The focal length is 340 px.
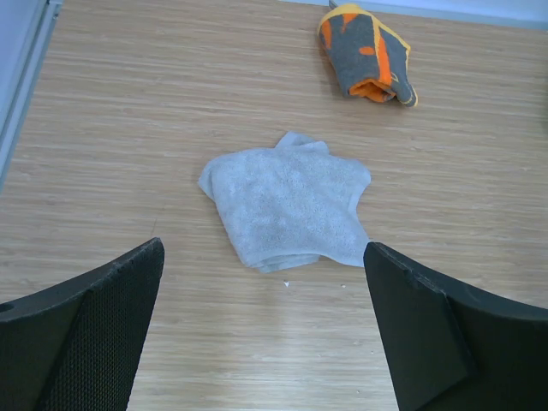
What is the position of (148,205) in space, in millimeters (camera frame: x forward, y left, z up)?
(394, 148, 3)

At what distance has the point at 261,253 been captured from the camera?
0.35m

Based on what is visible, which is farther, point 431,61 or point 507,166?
point 431,61

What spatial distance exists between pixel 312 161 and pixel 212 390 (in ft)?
0.86

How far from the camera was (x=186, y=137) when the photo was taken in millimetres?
427

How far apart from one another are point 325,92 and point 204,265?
0.940 feet

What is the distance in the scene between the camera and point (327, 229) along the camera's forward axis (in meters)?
0.36

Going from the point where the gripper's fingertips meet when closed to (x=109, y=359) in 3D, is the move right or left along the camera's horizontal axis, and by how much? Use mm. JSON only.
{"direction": "left", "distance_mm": 45}

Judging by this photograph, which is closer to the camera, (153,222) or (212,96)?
(153,222)

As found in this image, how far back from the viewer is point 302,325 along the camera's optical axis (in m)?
0.37

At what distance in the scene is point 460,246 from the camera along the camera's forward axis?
1.359ft

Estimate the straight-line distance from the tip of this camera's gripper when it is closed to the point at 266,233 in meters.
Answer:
0.20

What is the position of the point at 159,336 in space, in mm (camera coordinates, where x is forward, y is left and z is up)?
(350, 121, -135)

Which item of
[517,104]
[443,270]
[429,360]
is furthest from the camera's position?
[517,104]

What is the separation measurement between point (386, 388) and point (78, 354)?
0.36 m

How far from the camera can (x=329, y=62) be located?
48.7cm

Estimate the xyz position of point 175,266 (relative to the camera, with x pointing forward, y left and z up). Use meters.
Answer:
(0.375, 0.110, -0.066)

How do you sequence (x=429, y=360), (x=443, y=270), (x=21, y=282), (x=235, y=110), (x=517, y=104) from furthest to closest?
(x=517, y=104)
(x=235, y=110)
(x=443, y=270)
(x=21, y=282)
(x=429, y=360)

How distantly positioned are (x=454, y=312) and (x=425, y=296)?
0.01m

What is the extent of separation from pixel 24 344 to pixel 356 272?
36.2cm

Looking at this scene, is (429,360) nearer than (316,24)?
Yes

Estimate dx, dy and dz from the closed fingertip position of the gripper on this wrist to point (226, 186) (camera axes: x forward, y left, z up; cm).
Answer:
(21.4, 4.9, 4.1)

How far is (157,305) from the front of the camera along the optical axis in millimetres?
360

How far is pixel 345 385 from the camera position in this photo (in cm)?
35.1

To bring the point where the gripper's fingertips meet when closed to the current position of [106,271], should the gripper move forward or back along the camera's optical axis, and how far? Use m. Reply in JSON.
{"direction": "back", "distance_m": 0.046}

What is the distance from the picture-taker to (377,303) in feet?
0.44

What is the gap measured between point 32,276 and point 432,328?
15.95 inches
